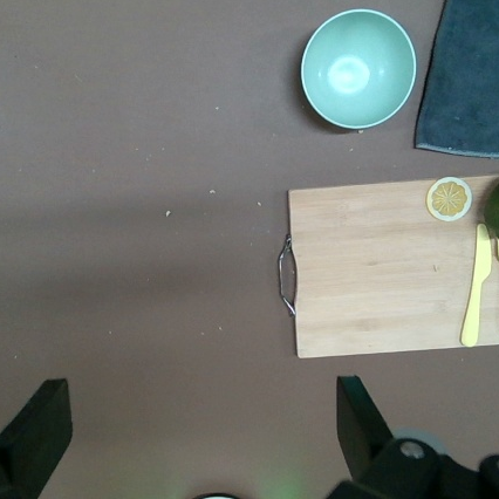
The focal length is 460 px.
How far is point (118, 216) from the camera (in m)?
0.610
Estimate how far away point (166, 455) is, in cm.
67.7
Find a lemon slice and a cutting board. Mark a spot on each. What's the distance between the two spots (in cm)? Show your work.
Lemon slice: pixel (449, 197), depth ≈ 58.5 cm
Cutting board: pixel (384, 269), depth ≈ 60.6 cm
Difference in the image plane ≈ 12.3 cm
Depth difference = 60.6 - 58.5 = 2.1 cm
Total distance = √(difference in the image plane² + depth difference²) = √(12.3² + 2.1²) = 12.5 cm
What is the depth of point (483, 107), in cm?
57.4
